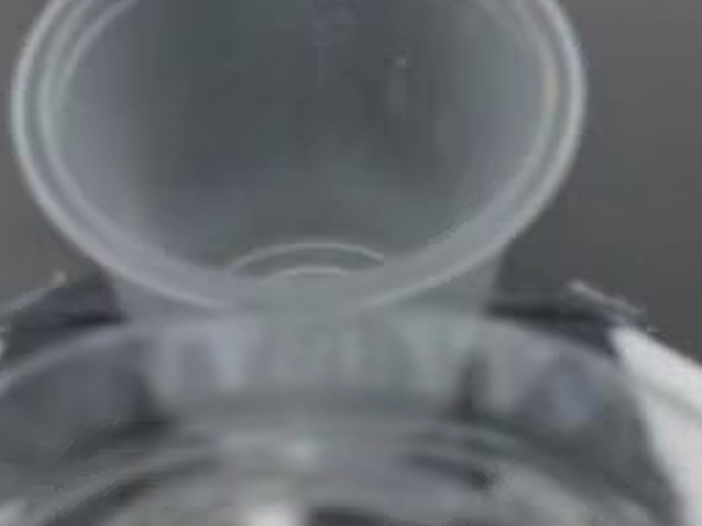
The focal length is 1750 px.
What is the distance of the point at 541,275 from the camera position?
12.37 inches

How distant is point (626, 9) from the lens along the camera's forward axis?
383 millimetres

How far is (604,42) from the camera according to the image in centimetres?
37.2

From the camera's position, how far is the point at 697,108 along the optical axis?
355 millimetres
